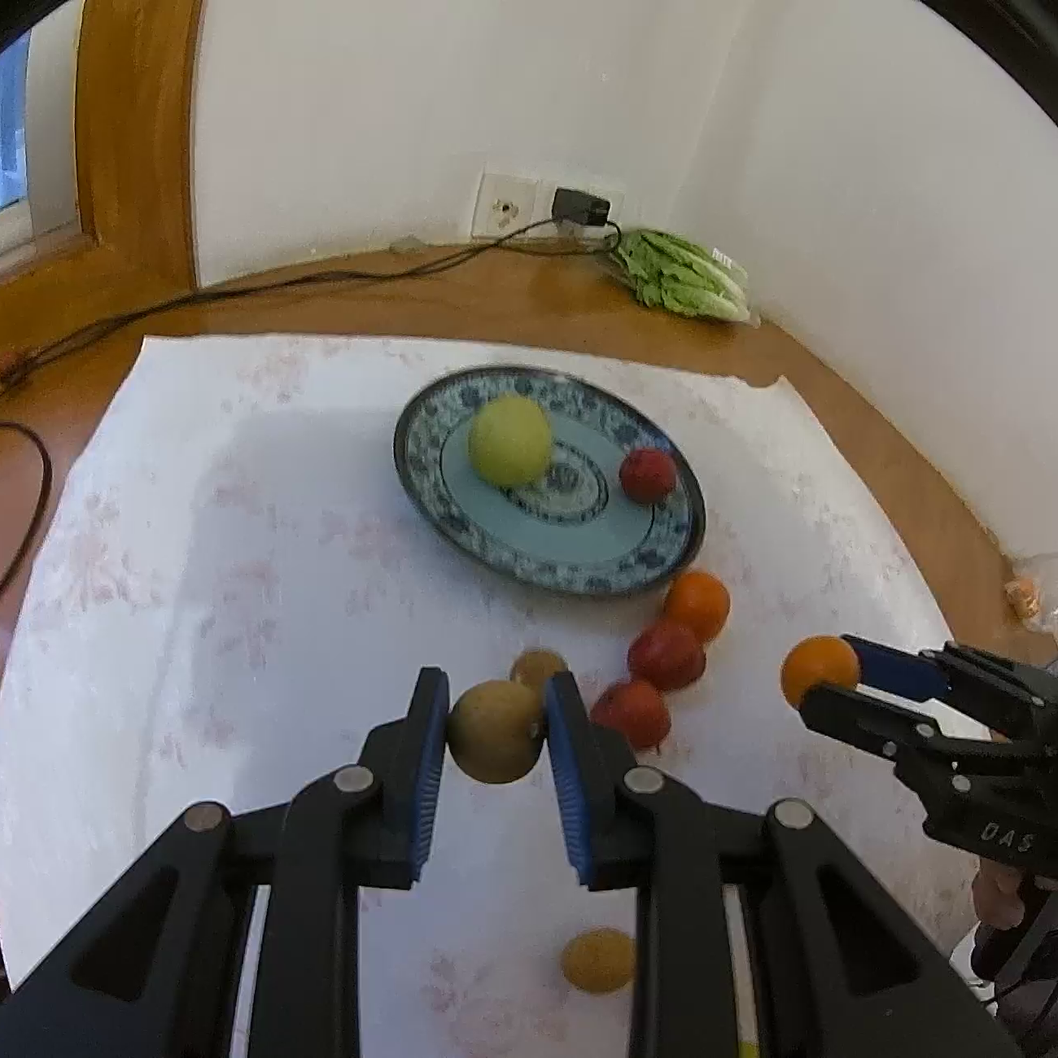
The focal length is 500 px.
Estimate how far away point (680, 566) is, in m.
0.235
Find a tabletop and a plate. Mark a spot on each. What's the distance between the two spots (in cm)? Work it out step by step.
Tabletop: at (203, 587), depth ≈ 19.3 cm
Plate: at (431, 505), depth ≈ 23.0 cm
Offset in the image plane ≈ 10.5 cm
Depth offset = 23.0 − 19.3 = 3.7 cm
Straight-line distance = √(offset in the image plane² + depth offset²) = √(10.5² + 3.7²) = 11.1 cm
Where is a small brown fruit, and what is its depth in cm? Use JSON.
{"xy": [494, 731], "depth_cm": 10.5}
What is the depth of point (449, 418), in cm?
27.9
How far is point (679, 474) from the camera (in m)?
0.285
